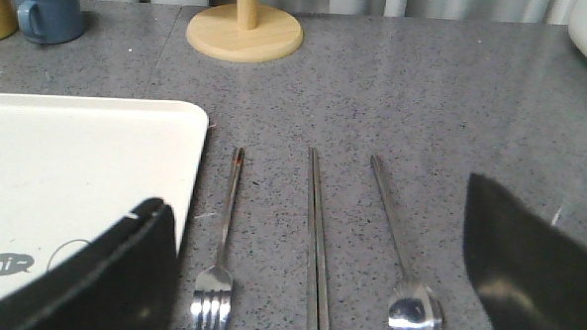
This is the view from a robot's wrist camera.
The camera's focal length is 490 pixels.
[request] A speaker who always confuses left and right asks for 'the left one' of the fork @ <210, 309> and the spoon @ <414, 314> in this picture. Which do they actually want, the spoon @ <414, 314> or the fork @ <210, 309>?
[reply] The spoon.
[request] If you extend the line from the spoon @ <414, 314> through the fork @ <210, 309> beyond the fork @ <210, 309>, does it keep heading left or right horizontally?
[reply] Left.
